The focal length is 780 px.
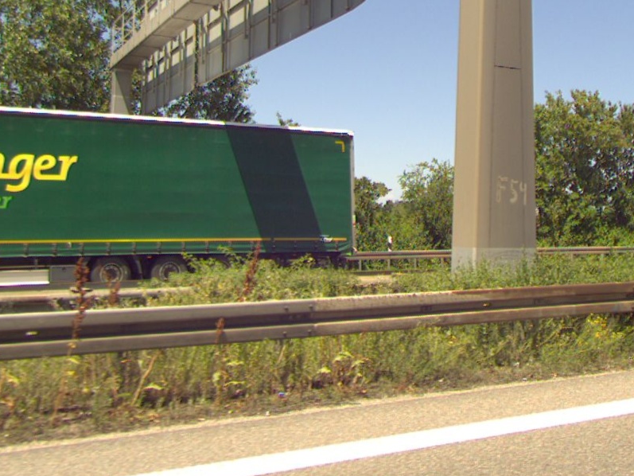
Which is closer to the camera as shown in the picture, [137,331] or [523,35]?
[137,331]

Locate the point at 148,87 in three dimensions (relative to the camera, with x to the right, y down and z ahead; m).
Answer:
(-5.53, -4.76, 25.71)

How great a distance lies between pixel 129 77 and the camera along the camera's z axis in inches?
1136

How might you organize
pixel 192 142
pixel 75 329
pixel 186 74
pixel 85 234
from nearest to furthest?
pixel 75 329
pixel 85 234
pixel 192 142
pixel 186 74

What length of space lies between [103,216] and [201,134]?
123 inches

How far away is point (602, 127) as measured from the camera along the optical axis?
39290mm

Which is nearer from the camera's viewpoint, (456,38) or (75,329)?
(75,329)

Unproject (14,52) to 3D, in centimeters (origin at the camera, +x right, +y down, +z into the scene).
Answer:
(-1035, -611, 2685)

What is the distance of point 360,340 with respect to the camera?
283 inches

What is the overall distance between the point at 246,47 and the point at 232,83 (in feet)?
47.1

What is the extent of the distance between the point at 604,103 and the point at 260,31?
30.0 metres

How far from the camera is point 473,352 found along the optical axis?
7.16m

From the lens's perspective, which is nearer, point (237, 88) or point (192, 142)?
point (192, 142)

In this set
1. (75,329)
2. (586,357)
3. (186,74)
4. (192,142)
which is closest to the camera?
(75,329)

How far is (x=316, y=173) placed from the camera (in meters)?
21.1

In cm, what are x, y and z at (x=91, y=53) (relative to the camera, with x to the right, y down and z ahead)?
(-824, -650, 2863)

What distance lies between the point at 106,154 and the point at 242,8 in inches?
180

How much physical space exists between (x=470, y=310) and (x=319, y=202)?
46.0 feet

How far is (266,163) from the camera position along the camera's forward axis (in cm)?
2030

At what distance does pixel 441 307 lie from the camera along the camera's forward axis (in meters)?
7.04

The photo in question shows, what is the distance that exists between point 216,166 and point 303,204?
8.54 feet

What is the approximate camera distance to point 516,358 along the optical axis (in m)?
7.38

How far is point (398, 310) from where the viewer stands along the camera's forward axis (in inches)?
269
